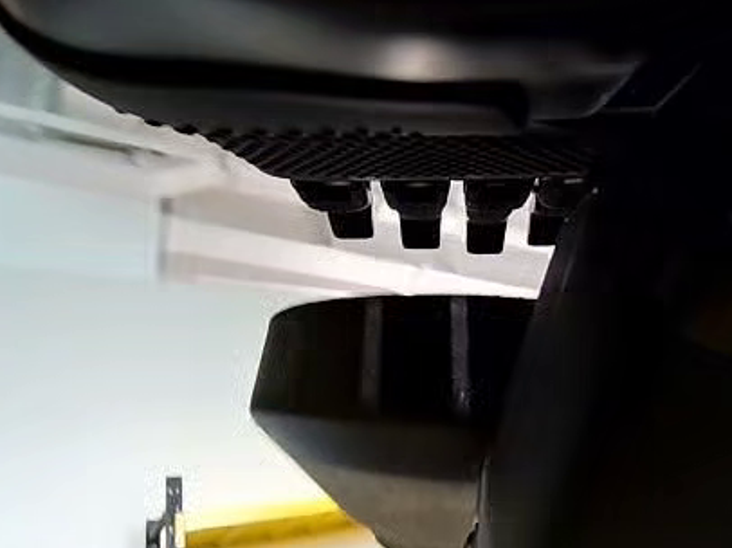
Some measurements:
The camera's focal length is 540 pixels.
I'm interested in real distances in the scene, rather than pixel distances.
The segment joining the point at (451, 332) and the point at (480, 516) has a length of 1.1 inches.
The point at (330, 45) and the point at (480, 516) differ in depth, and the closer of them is the point at (330, 45).
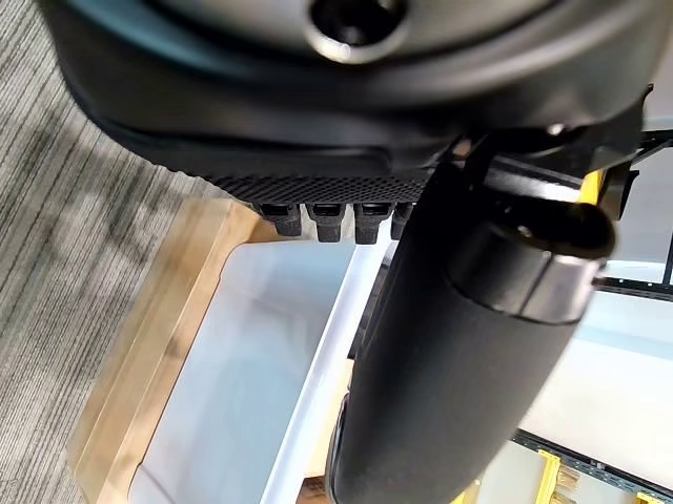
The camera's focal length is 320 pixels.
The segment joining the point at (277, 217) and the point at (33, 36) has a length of 22.6 inches.
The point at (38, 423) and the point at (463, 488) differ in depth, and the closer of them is the point at (463, 488).
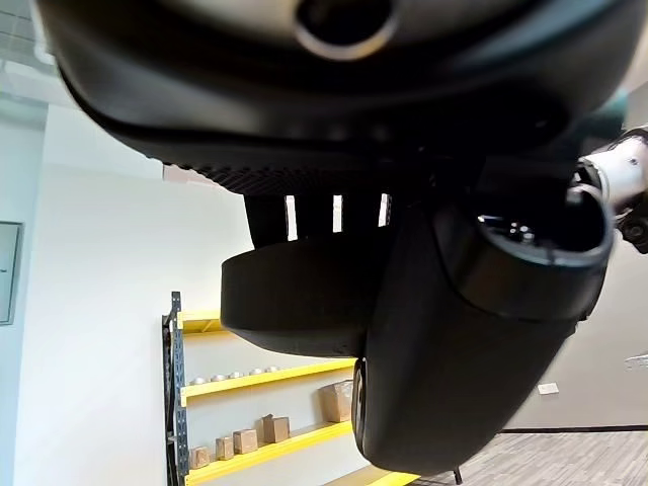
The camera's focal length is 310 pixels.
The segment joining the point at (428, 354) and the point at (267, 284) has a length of 2.2 inches.
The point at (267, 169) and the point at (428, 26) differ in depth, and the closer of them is the point at (428, 26).
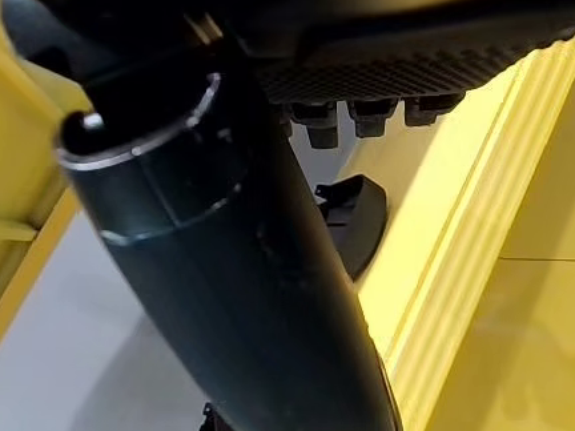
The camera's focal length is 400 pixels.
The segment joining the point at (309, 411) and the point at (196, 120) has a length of 2.0 inches.
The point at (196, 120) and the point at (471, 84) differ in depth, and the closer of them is the point at (196, 120).
